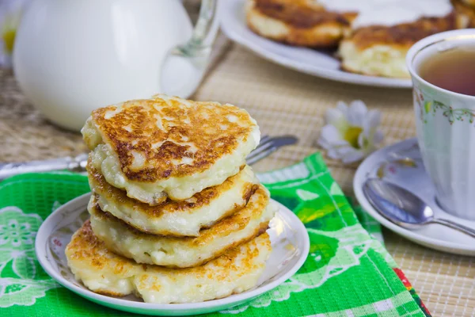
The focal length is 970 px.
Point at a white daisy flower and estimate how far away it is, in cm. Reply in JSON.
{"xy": [351, 131], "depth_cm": 71.0}
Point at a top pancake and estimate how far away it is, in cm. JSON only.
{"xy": [169, 146], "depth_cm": 48.0}
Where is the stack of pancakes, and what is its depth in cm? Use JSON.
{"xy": [172, 203], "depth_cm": 47.5}
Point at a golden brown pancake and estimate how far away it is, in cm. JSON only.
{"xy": [165, 279], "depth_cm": 48.1}
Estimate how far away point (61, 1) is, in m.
0.676
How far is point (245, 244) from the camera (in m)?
0.508
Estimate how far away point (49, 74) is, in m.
0.688
